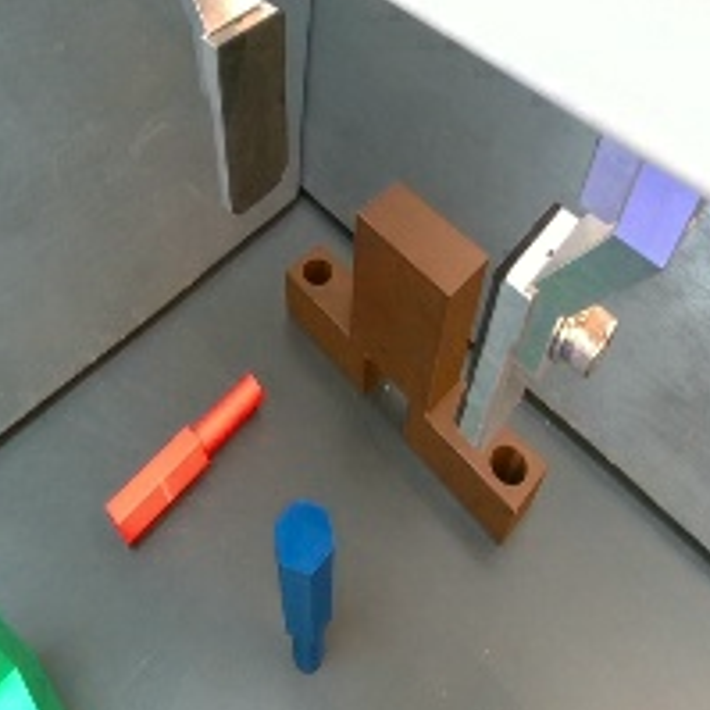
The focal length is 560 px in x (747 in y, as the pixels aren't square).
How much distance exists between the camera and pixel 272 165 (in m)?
0.144

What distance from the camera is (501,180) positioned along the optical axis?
33.6cm

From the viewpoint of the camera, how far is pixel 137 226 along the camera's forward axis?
0.359m

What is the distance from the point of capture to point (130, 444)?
0.327 metres

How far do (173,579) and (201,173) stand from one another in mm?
207

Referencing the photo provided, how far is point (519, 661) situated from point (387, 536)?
0.266ft

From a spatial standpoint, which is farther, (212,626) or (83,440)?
(83,440)

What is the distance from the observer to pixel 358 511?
313 mm

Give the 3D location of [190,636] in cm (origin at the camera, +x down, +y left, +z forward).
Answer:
(10.7, 8.3, 27.3)

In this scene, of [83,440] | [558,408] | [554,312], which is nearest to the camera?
[554,312]

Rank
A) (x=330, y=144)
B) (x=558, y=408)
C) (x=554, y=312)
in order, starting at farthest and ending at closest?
1. (x=330, y=144)
2. (x=558, y=408)
3. (x=554, y=312)

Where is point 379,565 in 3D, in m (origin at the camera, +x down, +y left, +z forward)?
(0.085, -0.013, 0.298)

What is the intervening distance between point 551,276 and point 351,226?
322 mm

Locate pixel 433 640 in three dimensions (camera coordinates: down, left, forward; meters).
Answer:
(0.109, -0.040, 0.280)

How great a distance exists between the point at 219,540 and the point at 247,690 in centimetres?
6.3

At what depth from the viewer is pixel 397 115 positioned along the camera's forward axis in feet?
1.226

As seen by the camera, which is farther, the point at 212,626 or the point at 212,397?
the point at 212,397

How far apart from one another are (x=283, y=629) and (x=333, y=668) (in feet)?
0.096

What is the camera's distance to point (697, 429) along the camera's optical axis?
298 millimetres

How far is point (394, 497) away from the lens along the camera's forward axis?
1.046 feet

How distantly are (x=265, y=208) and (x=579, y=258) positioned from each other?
13.58 inches

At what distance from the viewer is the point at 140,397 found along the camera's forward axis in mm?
344
